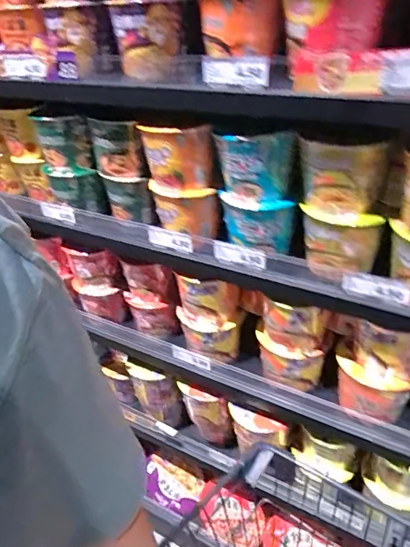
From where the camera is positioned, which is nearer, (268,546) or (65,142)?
(65,142)

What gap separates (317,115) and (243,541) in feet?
3.531

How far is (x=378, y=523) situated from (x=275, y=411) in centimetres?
31.9

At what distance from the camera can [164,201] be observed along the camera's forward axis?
752 mm

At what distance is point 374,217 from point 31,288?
1.735 ft

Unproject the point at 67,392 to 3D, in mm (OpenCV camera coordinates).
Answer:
(-80, 69, 254)

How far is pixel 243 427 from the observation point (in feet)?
2.953

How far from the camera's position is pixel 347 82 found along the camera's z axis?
52.3 cm

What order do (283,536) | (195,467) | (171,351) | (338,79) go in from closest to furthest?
(338,79) < (171,351) < (283,536) < (195,467)

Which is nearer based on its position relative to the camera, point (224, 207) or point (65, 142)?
point (224, 207)

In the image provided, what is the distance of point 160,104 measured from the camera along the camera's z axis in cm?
66.3

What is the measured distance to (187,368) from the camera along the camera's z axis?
3.079 ft

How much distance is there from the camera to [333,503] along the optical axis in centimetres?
93.1

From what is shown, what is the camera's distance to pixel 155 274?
903 mm

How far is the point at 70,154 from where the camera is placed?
2.829 ft

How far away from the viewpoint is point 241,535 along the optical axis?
114.3cm

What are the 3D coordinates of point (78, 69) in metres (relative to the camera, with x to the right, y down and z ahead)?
(-0.211, -0.338, 0.726)

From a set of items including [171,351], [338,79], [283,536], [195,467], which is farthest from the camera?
[195,467]

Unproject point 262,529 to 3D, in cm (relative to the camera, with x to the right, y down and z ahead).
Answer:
(14.8, 65.4, 111.7)

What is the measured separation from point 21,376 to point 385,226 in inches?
21.01

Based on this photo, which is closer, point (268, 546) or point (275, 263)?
point (275, 263)

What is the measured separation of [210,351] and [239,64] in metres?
0.543
